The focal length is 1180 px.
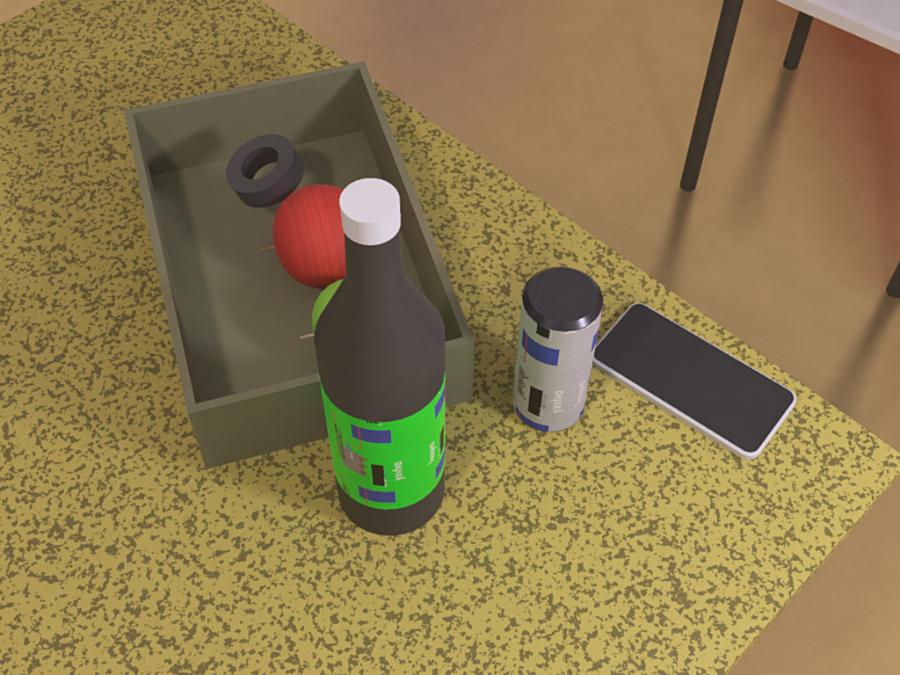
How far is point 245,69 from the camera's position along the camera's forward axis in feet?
3.564

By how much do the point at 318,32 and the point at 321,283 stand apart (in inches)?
57.39

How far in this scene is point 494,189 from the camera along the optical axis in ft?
3.286

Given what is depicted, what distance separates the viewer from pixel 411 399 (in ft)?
2.233

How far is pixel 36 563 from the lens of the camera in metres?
0.800

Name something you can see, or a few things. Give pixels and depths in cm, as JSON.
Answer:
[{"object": "bottle", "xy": [382, 373], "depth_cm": 65.7}]

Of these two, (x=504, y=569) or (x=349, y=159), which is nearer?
(x=504, y=569)

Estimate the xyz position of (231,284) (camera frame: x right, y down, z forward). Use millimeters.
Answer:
(-174, -42, 937)

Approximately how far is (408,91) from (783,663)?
3.883 ft

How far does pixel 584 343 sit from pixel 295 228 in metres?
0.243

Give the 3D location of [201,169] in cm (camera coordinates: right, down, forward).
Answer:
(-21.3, -14.4, 100.9)

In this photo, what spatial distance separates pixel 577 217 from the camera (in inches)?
77.80

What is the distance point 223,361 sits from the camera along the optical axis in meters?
0.894

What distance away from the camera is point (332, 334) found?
0.659 meters

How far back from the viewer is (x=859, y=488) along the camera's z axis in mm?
837

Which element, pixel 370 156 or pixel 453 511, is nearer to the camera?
pixel 453 511

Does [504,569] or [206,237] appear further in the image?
[206,237]

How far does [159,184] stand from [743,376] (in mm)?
506
